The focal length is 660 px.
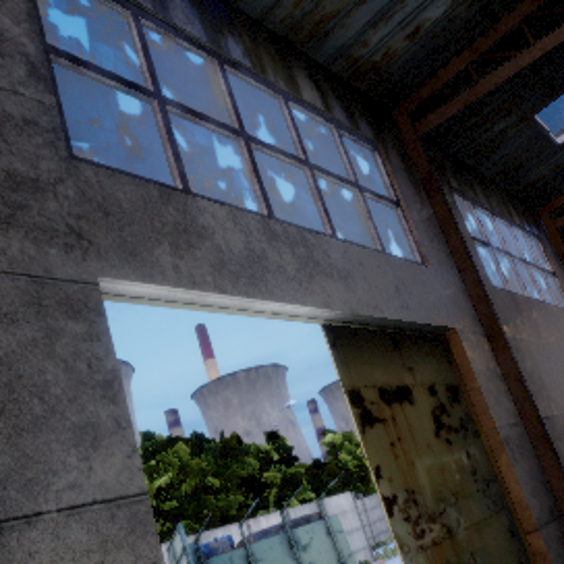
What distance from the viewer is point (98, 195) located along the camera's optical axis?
4.71 metres

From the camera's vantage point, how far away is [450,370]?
27.7ft

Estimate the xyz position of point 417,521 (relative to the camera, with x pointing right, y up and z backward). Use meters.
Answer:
(1.33, -2.31, -6.18)

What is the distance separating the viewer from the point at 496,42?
9.92 meters

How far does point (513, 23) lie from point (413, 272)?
4.37 meters

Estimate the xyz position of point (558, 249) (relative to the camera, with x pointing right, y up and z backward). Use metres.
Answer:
(7.28, 0.82, -16.62)

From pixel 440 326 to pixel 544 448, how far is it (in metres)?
2.37

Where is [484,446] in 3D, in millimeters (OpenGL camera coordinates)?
(2602, -2107, -8128)

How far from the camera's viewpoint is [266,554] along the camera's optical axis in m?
21.2

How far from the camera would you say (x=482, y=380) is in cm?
851

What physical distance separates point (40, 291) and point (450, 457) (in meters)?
5.08

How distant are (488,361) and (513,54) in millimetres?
4609

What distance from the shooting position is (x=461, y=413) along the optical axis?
8.07 m

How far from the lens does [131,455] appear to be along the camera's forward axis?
3.88 metres

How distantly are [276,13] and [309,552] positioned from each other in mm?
18016

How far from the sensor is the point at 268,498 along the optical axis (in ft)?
112

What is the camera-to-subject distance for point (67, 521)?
3.41 metres
